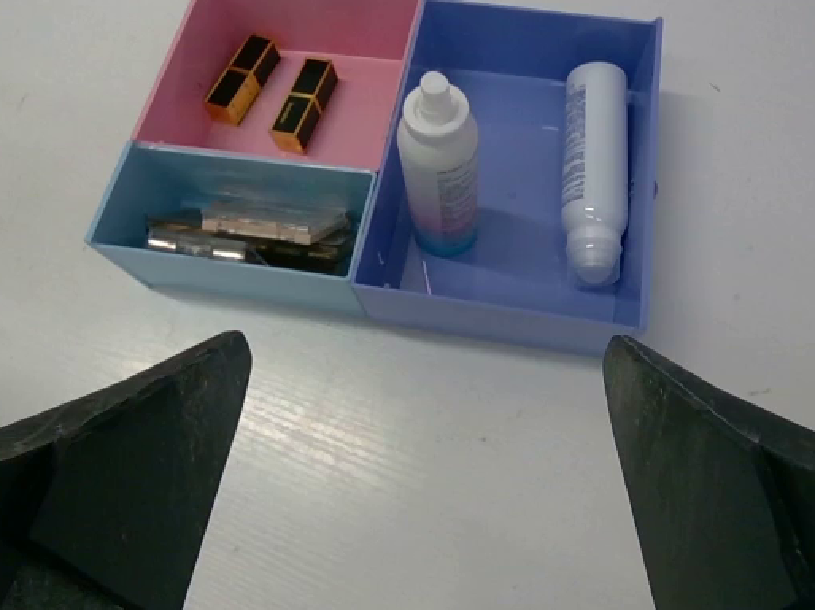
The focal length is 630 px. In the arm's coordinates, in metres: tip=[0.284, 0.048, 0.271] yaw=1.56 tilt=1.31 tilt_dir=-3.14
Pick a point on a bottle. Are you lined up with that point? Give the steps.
Bottle: at (439, 137)
Where the gripper would land if lowered straight down: (462, 477)
Offset right in the picture ≈ -0.006 m
Offset up in the picture ≈ 0.146 m
Picture right, in the arm's axes = (cos(yaw), sin(yaw)) = (cos(1.56), sin(1.56)) = (0.011, 1.000)
Picture up, in the arm's axes = (-sin(yaw), cos(yaw)) = (-1.000, 0.011)
Move = offset right × picture right + offset up × picture up = -0.006 × (0.011, 1.000) + 0.146 × (-1.000, 0.011) = (-0.146, -0.004) m
Target = tip + move = (0.284, 0.048) + (-0.146, -0.004) = (0.138, 0.044) m
Distance to move = √((-0.146)² + (-0.004)²) = 0.146 m
Lined up (within 0.02 m)? 0.146 ≥ 0.02, so no
